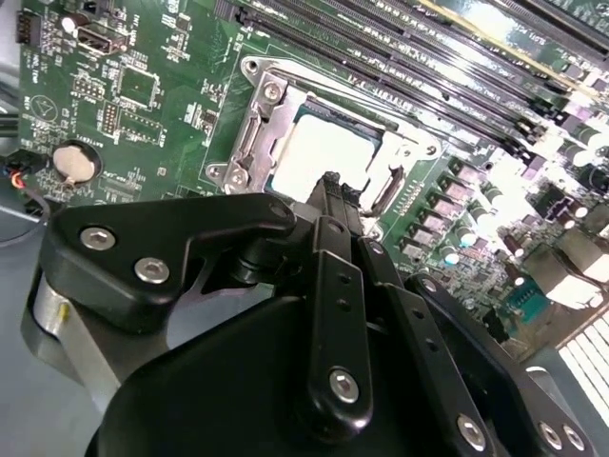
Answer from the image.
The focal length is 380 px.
Looking through the camera, the cpu cover at (255, 143) is about 17.9 cm away.
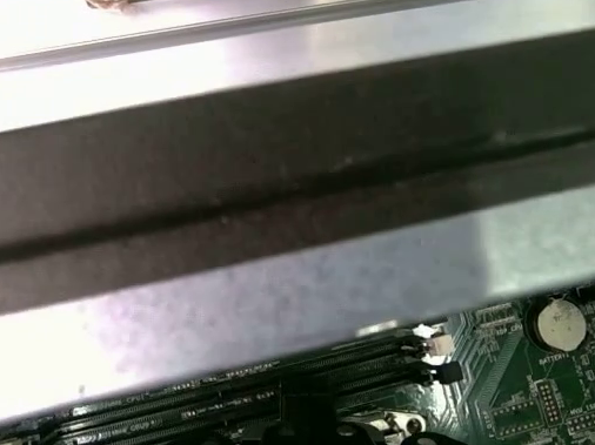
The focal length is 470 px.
Looking through the camera, the case wall at (258, 188) is about 3.1 cm away.
